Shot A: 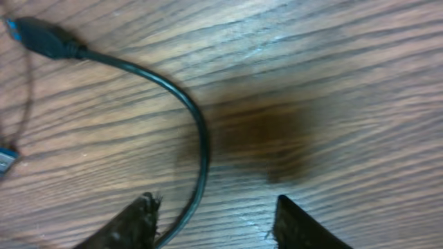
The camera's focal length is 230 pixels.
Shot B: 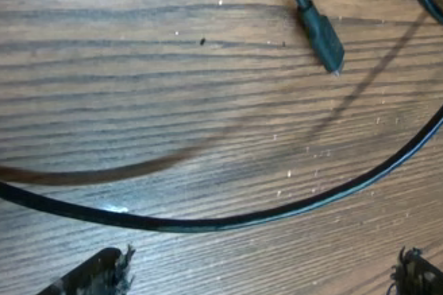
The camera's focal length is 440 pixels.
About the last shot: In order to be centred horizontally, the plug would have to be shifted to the left.
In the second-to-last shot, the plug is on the left.
